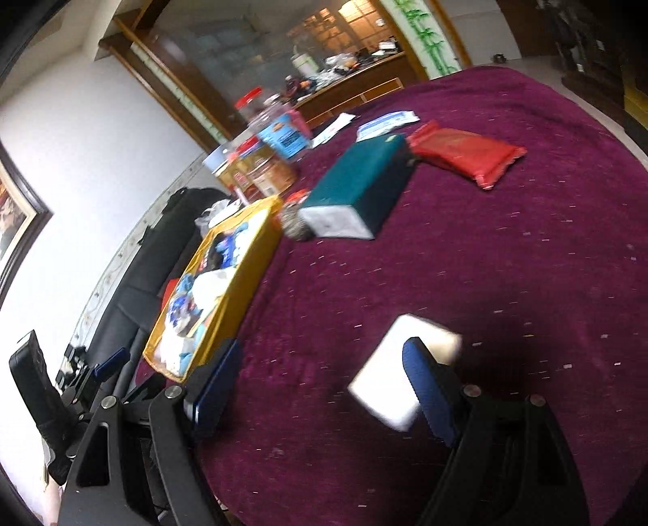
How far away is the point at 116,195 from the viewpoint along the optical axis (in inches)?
46.53

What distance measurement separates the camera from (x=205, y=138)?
1.517m

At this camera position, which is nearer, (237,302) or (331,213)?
(331,213)

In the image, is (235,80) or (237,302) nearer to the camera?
(237,302)

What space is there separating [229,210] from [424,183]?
528 millimetres

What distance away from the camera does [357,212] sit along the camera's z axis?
0.752 feet

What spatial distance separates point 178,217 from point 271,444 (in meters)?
1.548

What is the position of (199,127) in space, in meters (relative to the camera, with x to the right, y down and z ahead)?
(-0.924, -1.083, 1.466)

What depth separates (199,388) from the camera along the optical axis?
0.074 meters

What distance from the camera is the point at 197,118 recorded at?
1.434 m

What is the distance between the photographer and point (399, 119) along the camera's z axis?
40.2 centimetres

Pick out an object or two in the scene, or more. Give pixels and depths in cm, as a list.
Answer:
- white tissue pack (389,380): 13.8 cm

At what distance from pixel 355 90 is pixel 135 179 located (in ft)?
5.000

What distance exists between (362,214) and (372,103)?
0.563 m

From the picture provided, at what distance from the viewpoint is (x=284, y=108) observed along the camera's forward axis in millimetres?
527

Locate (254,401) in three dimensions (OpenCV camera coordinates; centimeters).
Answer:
(-6.6, 12.4, 21.0)

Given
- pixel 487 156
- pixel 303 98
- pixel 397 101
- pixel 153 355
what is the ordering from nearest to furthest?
pixel 487 156, pixel 153 355, pixel 397 101, pixel 303 98

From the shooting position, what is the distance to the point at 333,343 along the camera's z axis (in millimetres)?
204
